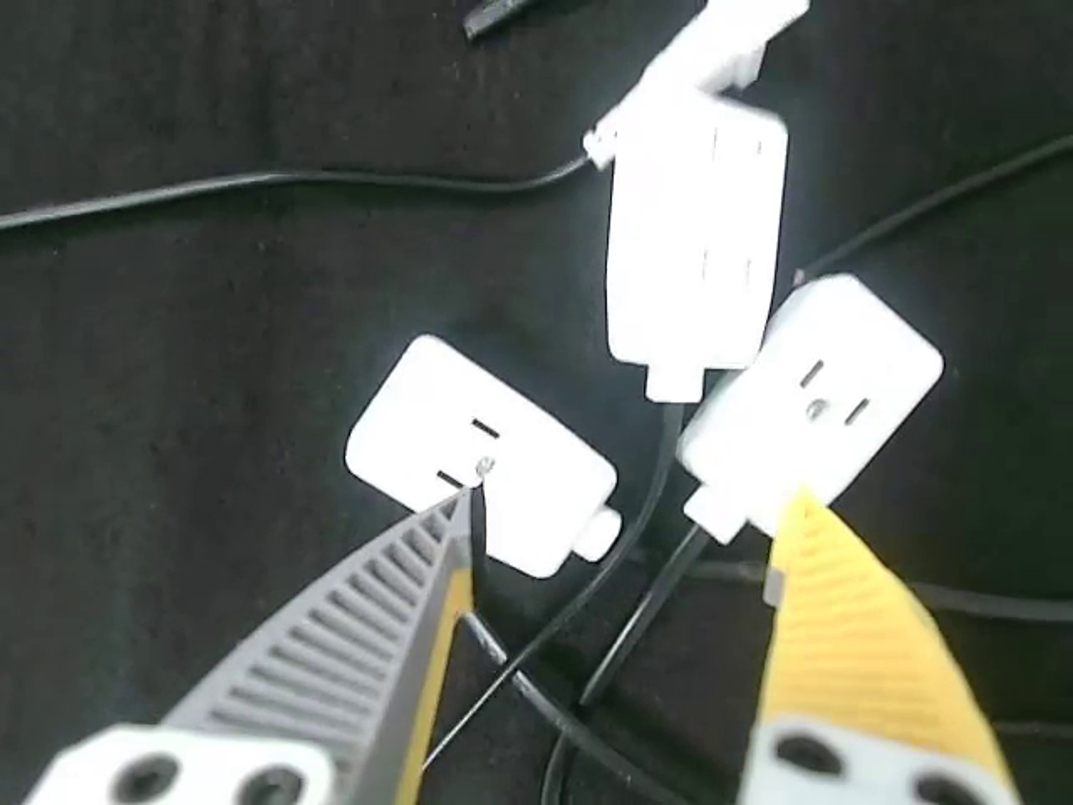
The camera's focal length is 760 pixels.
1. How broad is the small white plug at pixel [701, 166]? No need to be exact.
32 mm.
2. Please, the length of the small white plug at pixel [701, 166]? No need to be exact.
57 mm.
